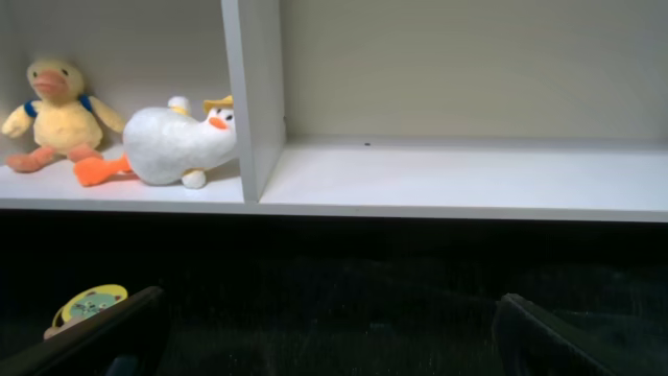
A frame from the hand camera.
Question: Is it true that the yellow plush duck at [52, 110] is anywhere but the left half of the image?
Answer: no

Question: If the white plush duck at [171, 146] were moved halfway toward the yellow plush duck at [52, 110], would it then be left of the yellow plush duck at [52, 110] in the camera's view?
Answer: no

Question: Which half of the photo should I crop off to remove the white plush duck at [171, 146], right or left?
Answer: left

